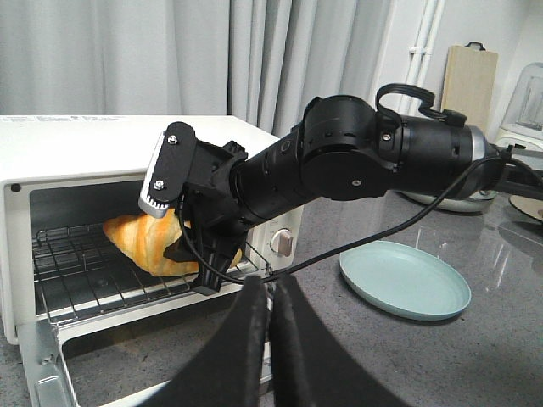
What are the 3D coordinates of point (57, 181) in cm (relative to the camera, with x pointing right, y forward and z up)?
(-19.1, 37.6, 0.4)

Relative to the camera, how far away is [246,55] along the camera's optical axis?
2.558 ft

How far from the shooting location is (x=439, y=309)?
0.61 metres

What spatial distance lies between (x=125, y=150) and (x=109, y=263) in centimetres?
16.7

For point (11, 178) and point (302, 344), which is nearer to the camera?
point (302, 344)

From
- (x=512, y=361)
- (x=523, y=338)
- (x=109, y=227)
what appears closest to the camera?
(x=109, y=227)

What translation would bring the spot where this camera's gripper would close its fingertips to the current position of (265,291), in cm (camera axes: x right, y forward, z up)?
(-0.1, -1.5, 0.8)

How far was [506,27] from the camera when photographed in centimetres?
123.6

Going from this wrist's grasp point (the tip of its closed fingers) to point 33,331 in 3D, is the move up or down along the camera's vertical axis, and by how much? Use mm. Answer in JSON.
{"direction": "down", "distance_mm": 107}

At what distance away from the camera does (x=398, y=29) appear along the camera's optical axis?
3.242 feet

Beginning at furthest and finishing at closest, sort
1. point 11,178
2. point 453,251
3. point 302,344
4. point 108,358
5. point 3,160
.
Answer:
point 453,251 > point 108,358 > point 3,160 > point 11,178 > point 302,344

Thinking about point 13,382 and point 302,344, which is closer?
point 302,344

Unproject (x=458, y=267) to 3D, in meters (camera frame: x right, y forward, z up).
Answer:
(0.330, 0.745, -0.143)

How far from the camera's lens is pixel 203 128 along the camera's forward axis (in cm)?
58.9

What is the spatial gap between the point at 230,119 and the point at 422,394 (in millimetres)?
459

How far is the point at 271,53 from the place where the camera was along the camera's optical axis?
0.82 m

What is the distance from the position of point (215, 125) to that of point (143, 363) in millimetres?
332

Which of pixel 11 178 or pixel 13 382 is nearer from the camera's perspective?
pixel 11 178

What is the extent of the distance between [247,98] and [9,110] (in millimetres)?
399

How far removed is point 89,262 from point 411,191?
16.44 inches

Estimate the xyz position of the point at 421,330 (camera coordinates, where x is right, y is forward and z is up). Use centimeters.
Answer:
(20.2, 57.0, -19.4)

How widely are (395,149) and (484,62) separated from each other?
1.15m

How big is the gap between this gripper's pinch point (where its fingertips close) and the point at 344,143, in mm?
174

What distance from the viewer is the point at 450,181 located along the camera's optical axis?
0.28 meters

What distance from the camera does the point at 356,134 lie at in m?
0.28

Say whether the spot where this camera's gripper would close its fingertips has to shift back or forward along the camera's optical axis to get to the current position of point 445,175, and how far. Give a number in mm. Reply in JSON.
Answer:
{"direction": "forward", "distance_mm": 165}

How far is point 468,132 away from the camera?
0.28 m
